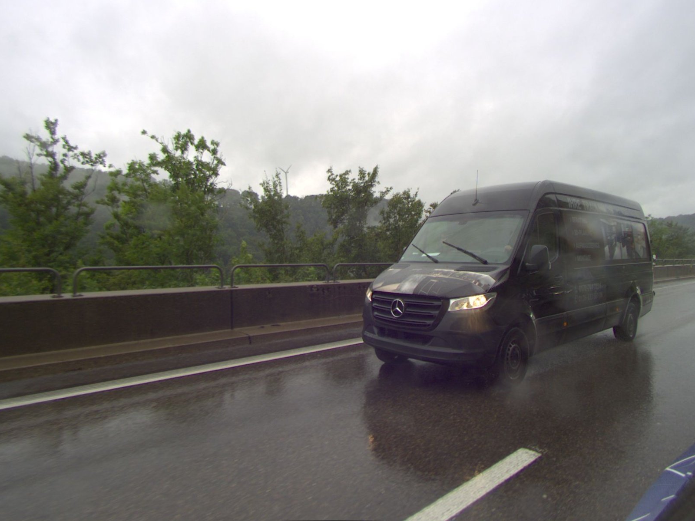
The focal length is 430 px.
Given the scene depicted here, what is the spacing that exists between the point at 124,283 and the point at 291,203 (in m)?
6.68

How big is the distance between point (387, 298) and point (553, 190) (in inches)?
106

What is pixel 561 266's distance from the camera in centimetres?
576

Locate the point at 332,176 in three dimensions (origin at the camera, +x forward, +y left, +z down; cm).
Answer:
(1904, 66, -355)

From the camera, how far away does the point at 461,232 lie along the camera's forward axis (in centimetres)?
735

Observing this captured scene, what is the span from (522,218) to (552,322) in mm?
1789

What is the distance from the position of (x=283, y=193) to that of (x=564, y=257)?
501 inches

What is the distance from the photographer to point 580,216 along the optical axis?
6476 mm

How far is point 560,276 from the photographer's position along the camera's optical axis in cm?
564

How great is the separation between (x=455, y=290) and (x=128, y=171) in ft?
65.7

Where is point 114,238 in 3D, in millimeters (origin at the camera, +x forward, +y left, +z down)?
(18351, 10079, -924)

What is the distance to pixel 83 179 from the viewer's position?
54.7 feet

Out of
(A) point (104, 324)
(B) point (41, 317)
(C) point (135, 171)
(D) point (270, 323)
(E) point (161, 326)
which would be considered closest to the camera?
(B) point (41, 317)

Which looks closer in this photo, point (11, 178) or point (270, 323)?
point (270, 323)

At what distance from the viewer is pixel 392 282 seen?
5.67 m

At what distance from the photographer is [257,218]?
16.6 m

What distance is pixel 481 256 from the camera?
5.11 m

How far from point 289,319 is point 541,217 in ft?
16.0

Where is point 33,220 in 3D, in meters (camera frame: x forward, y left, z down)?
(16.20, 12.08, -1.49)

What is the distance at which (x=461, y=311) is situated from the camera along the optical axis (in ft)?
16.0

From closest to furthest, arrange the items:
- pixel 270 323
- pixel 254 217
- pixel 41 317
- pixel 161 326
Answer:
pixel 41 317 → pixel 161 326 → pixel 270 323 → pixel 254 217

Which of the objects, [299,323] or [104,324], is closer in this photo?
[104,324]

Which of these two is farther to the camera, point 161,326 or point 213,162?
point 213,162
